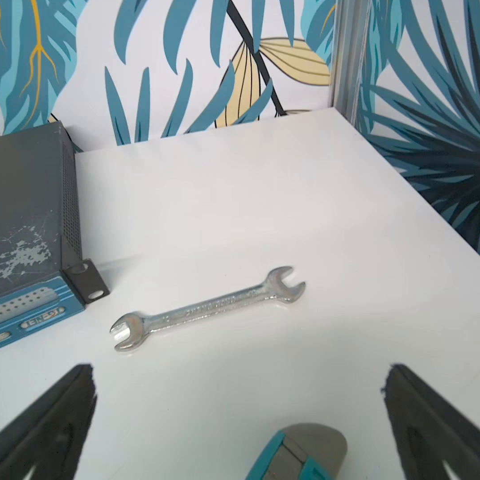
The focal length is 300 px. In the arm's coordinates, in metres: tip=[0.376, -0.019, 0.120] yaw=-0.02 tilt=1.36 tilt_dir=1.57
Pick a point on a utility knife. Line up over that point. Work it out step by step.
Utility knife: at (299, 452)
Going straight down, the gripper lands at: (259, 468)
Gap right in the image ≈ 0.021 m
Gap up in the image ≈ 0.005 m
Image right, in the arm's axes = (cos(yaw), sin(yaw)) = (cos(-0.02), sin(-0.02)) = (1.000, -0.020)
Image up, in the arm's axes = (-sin(yaw), cos(yaw)) = (0.020, 1.000)
Move = gap right × image right + gap up × image up = 0.021 × (1.000, -0.020) + 0.005 × (0.020, 1.000) = (0.021, 0.005) m
Goal = tip + move = (0.376, -0.019) + (0.021, 0.005) = (0.397, -0.014) m
Distance to move = √(0.021² + 0.005²) = 0.022 m
Lined up already (within 0.02 m)? 0.022 ≥ 0.02, so no
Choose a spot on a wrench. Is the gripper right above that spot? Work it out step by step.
Wrench: at (208, 308)
Going straight down, the gripper lands at: (259, 468)
Gap right in the image ≈ -0.036 m
Gap up in the image ≈ 0.097 m
Image right, in the arm's axes = (cos(yaw), sin(yaw)) = (cos(-0.02), sin(-0.02)) = (1.000, -0.020)
Image up, in the arm's axes = (-sin(yaw), cos(yaw)) = (0.020, 1.000)
Move = gap right × image right + gap up × image up = -0.036 × (1.000, -0.020) + 0.097 × (0.020, 1.000) = (-0.034, 0.098) m
Goal = tip + move = (0.376, -0.019) + (-0.034, 0.098) = (0.342, 0.079) m
Distance to move = √((-0.034)² + 0.098²) = 0.104 m
Lined up (within 0.02 m)? 0.104 ≥ 0.02, so no
